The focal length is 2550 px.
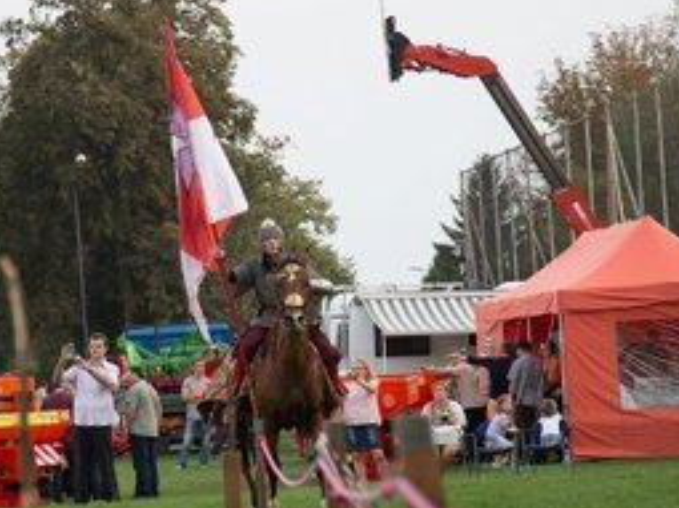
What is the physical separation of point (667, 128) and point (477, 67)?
17.1 ft

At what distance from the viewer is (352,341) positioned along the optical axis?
54.3m

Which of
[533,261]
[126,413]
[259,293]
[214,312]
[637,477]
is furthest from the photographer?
[214,312]

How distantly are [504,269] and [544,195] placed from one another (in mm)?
3791

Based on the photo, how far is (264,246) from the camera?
23291 millimetres

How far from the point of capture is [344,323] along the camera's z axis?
181 feet

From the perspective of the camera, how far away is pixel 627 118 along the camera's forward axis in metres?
55.6

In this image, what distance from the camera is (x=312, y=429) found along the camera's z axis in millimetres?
23839

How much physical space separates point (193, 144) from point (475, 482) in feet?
20.9

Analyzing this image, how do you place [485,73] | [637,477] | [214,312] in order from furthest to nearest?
[214,312] → [485,73] → [637,477]

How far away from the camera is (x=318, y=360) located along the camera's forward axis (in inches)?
925

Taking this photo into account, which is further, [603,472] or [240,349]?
[603,472]

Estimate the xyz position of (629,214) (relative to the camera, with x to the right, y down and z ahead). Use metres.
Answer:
(6.21, -0.85, 54.77)

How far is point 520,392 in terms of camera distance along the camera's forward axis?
125 feet

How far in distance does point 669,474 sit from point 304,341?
8.65m

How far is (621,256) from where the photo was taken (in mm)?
37847

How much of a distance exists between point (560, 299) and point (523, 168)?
71.4ft

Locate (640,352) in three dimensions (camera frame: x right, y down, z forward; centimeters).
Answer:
(437, 143, 3711)

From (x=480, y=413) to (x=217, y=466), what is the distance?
9.20 metres

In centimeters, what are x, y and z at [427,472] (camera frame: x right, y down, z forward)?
(28, 70, 821)

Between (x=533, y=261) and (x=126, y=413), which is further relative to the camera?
(x=533, y=261)

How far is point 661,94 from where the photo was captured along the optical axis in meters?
50.0

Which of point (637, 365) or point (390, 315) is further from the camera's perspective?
point (390, 315)
